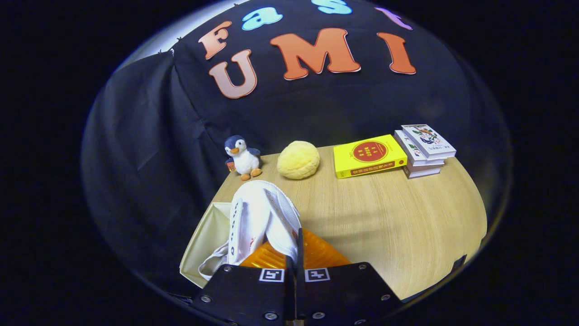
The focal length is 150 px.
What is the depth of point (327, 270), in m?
0.065
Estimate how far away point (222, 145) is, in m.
0.986
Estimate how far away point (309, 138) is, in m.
0.801
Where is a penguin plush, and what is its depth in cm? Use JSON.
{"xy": [242, 157], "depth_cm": 64.4}
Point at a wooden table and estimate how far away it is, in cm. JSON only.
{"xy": [398, 213], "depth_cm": 33.6}
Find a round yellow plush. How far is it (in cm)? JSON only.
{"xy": [298, 160], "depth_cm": 52.6}
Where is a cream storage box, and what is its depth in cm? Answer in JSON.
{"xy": [203, 239], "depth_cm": 28.9}
